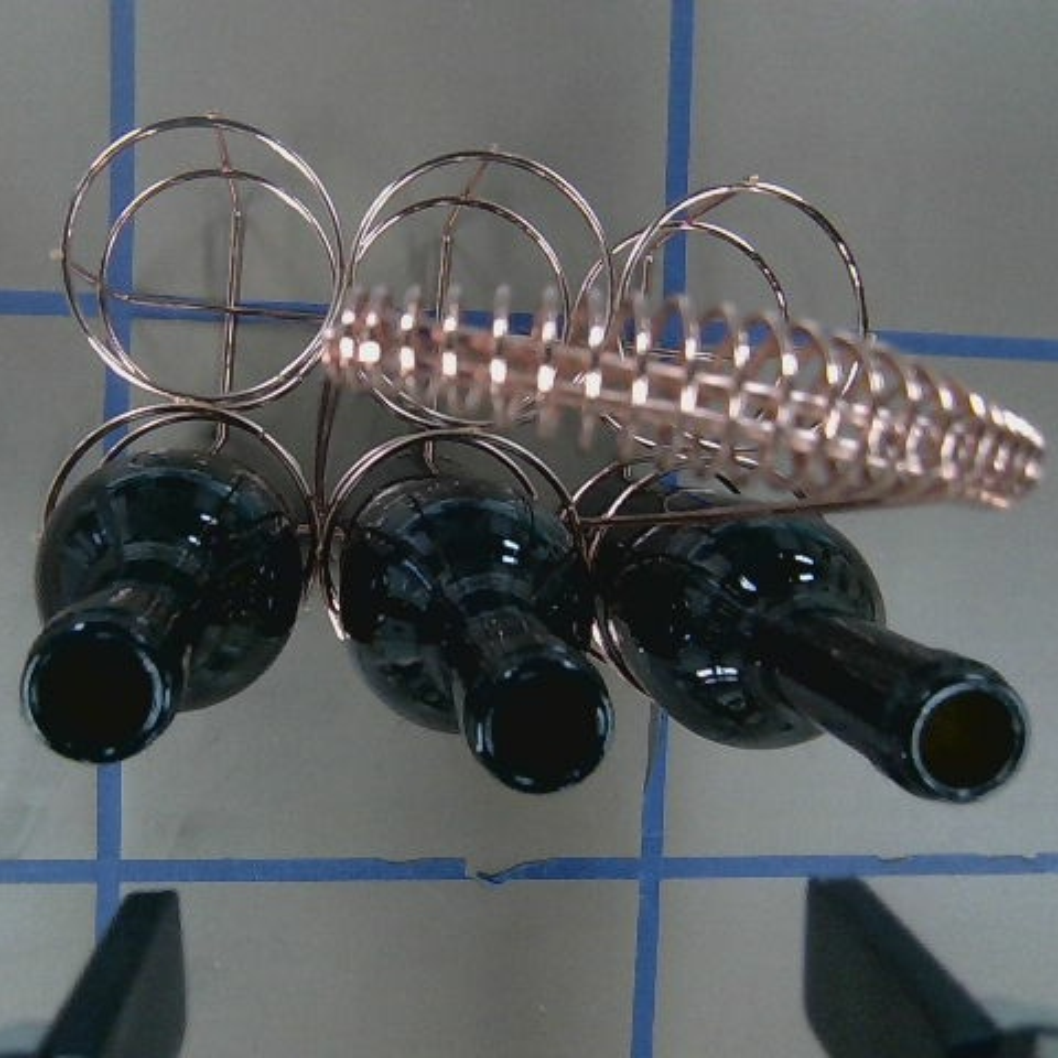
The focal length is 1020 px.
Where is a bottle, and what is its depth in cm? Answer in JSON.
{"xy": [168, 622], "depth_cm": 19.1}
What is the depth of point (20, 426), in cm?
42.2
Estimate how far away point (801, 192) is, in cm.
44.9
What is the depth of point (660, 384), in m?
0.128
